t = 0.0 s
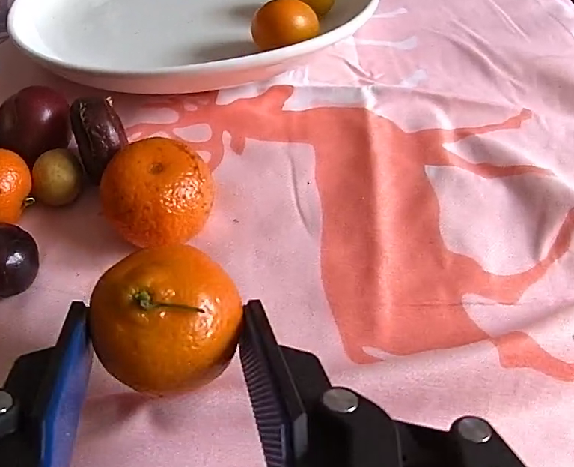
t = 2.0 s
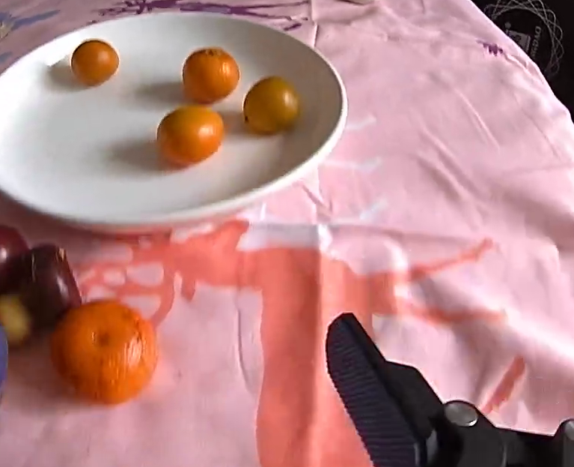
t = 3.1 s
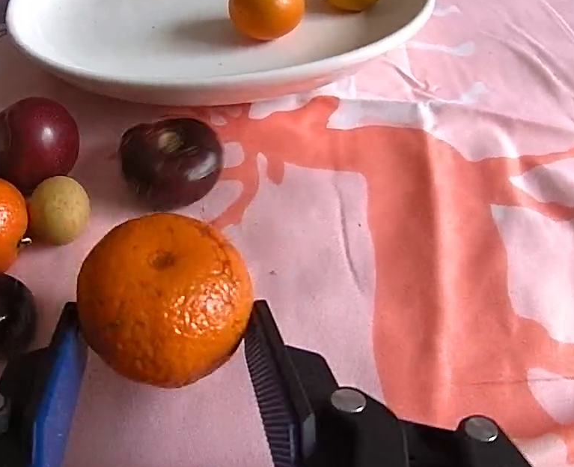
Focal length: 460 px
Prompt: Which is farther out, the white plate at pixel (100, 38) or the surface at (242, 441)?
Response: the white plate at pixel (100, 38)

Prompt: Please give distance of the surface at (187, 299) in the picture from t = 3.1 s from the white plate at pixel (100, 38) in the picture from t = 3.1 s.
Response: 20.3 cm

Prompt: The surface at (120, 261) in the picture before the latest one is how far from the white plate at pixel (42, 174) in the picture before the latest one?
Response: 8.9 cm

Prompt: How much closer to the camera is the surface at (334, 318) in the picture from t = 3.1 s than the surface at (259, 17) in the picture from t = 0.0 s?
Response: 9.9 cm

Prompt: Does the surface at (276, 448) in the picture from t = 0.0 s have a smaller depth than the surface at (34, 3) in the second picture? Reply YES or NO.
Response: YES

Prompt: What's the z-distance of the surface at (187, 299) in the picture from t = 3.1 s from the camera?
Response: 10.0 cm

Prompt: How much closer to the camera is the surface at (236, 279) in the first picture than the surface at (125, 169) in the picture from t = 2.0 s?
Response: 9.5 cm

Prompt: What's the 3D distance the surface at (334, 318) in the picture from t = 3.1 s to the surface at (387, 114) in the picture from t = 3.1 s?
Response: 10.4 cm

